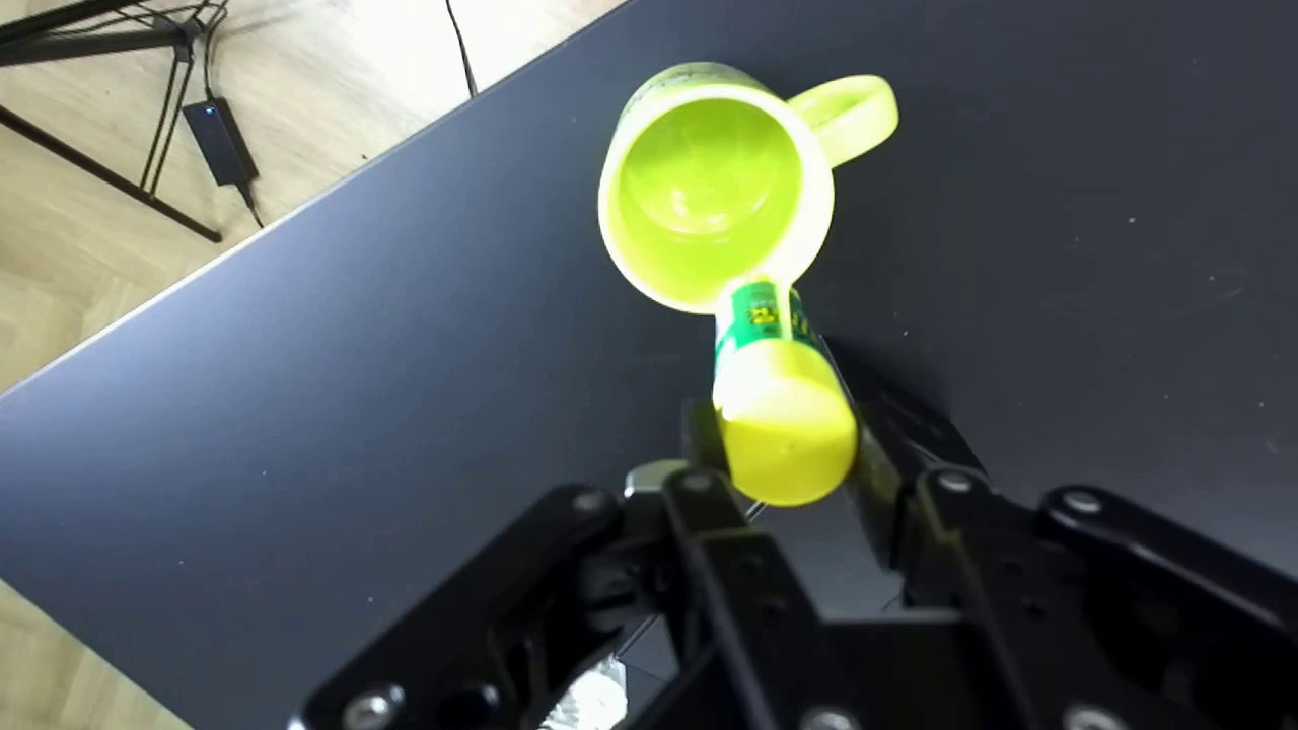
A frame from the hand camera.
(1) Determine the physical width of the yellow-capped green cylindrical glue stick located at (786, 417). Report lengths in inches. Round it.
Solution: about 1 in
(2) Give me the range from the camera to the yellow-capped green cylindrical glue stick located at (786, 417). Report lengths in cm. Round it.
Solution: about 16 cm
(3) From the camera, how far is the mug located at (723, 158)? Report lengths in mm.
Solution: about 340 mm
